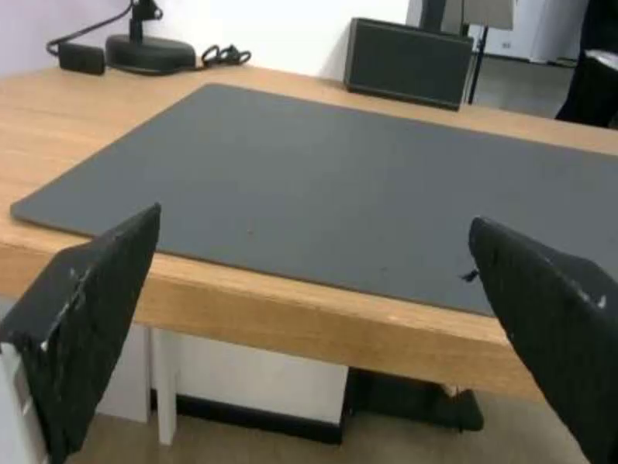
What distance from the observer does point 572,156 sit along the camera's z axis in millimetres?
506

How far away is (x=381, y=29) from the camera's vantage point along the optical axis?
0.652m

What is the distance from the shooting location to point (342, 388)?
1.042m

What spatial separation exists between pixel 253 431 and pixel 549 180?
0.911 metres

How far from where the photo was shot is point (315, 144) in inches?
14.65

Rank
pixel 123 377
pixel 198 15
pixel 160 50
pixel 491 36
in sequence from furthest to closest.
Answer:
pixel 491 36 → pixel 123 377 → pixel 198 15 → pixel 160 50

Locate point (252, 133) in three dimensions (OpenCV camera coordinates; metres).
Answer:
(-0.057, -0.074, 0.373)

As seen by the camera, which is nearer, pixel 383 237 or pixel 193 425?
pixel 383 237

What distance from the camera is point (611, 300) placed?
0.082 metres

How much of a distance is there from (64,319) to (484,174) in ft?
1.254

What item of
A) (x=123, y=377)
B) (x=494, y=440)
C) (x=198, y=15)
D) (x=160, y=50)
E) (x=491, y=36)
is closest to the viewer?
(x=160, y=50)

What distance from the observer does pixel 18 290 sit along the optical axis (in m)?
0.188

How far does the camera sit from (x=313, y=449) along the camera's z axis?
1057mm

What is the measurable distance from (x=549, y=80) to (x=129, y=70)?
3.174 m

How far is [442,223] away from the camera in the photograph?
0.891ft

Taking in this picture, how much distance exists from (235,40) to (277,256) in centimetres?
66.9

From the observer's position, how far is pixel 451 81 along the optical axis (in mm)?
673

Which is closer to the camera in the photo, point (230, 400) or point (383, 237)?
point (383, 237)

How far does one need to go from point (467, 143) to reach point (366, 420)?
2.762ft

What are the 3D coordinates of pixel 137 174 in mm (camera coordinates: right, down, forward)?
(-118, -30, 253)

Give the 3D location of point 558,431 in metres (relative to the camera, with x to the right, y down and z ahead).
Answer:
(0.796, 0.479, 1.257)

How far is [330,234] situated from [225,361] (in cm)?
87.0
